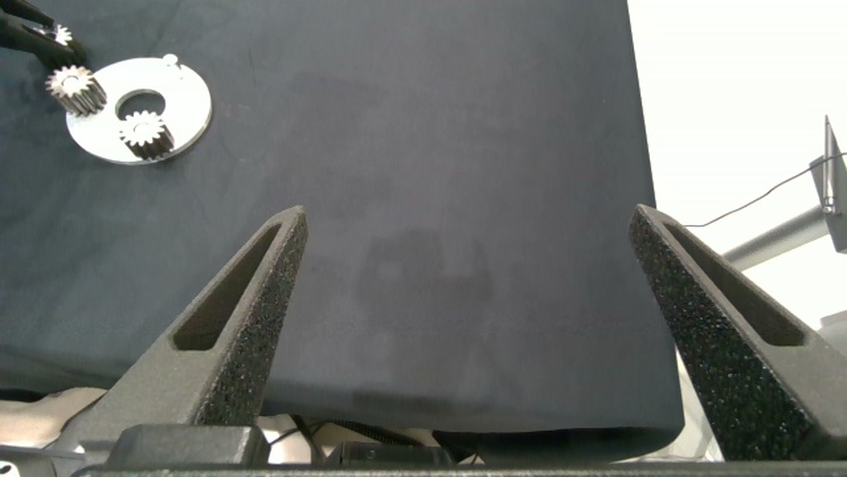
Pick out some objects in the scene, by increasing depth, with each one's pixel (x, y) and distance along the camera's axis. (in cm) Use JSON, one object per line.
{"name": "small metal gear", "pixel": [76, 89], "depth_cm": 40.7}
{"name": "small metal gear", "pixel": [146, 134], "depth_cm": 40.9}

